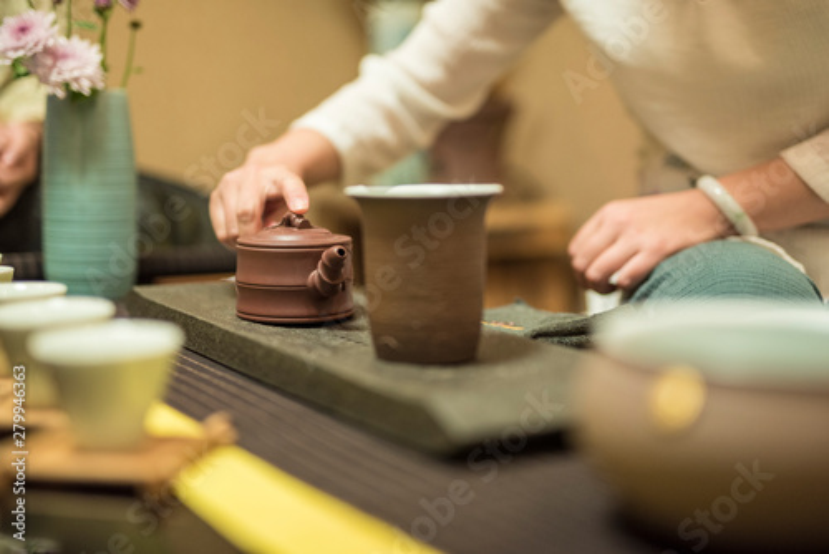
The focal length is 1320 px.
Input: To grasp the white tea bowl located at (110,377), what opening width is needed?
Output: 0.070 m.
Input: To grasp the teal glazed vase located at (90,194), what opening width is needed?
Output: 0.082 m.
Input: Held next to each other, which is bigger, the teapot lid or the tall ceramic cup located at (425,269)?
Output: The tall ceramic cup.
Input: Camera distance of the tall ceramic cup located at (425,269)?
Output: 0.796 m.
